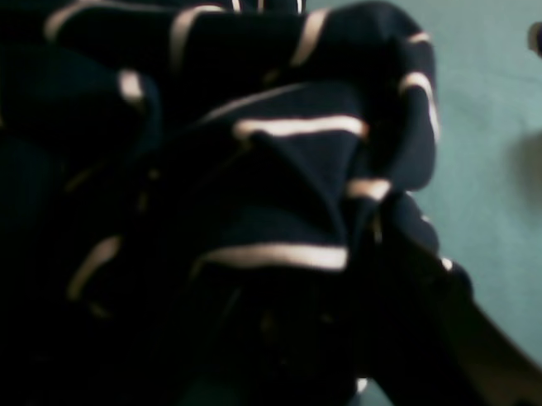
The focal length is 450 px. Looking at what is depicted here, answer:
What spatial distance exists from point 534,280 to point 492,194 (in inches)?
2.44

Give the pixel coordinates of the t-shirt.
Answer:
(46, 147)

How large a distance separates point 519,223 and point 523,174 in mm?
40

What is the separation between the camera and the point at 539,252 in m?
0.277

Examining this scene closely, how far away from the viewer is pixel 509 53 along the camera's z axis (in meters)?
0.350

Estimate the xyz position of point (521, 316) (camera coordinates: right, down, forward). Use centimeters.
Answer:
(15.3, 6.9, 25.5)

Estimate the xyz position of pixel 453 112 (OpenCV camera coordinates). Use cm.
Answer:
(12.9, -6.4, 31.1)

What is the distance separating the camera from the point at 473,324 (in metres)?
0.065

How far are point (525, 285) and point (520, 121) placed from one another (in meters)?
0.130

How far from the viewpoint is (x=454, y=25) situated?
0.348 meters

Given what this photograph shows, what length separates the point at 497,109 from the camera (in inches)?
12.68

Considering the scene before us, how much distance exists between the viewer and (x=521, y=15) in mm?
373

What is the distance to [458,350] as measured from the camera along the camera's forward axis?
0.061 m

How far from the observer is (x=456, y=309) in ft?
0.225
